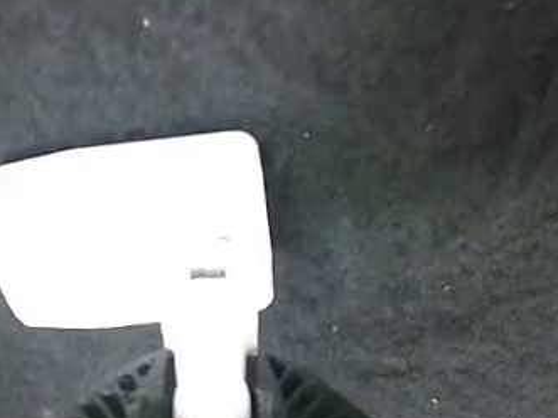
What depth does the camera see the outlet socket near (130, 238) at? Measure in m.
0.133 m.
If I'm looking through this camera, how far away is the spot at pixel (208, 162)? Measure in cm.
About 13.2 cm from the camera.
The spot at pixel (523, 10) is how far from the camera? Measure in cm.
About 12.0 cm.
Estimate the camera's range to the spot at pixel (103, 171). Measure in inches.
Roughly 5.3 in.
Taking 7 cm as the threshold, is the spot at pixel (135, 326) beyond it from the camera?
Yes
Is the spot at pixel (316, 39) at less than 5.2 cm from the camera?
No
